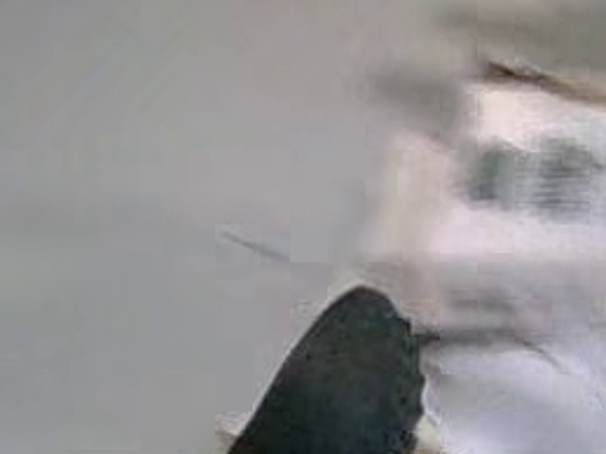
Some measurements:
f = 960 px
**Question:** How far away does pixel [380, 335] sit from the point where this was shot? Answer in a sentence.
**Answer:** From the viewpoint of this photo, pixel [380, 335] is 9 cm away.

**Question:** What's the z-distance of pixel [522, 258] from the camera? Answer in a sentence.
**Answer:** Measured from the camera, pixel [522, 258] is 22 cm away.

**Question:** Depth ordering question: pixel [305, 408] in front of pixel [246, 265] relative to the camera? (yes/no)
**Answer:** Yes.

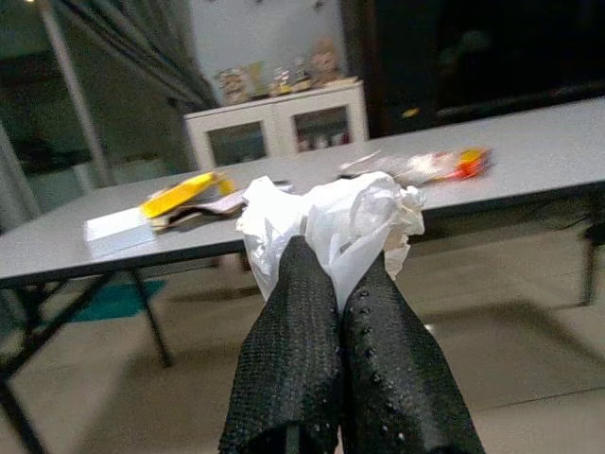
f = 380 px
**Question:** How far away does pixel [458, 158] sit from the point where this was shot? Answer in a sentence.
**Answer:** From the viewpoint of this photo, pixel [458, 158] is 66 cm away.

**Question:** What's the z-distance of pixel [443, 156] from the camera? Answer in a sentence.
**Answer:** Measured from the camera, pixel [443, 156] is 68 cm away.

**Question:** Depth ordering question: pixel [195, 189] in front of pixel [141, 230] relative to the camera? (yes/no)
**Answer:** No.

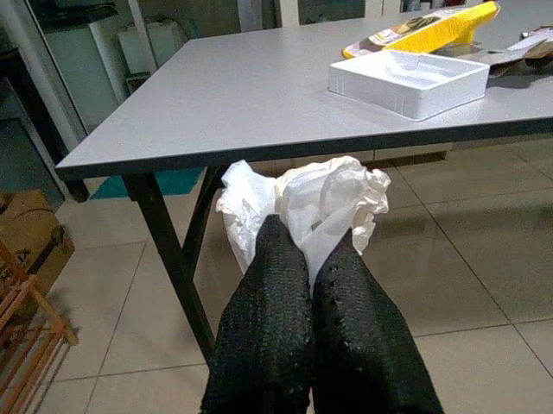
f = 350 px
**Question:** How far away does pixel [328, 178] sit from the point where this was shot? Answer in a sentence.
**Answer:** From the viewpoint of this photo, pixel [328, 178] is 9 cm away.

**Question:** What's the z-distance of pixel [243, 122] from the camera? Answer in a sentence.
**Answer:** Measured from the camera, pixel [243, 122] is 42 cm away.

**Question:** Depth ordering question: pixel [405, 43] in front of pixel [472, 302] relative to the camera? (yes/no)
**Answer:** Yes.

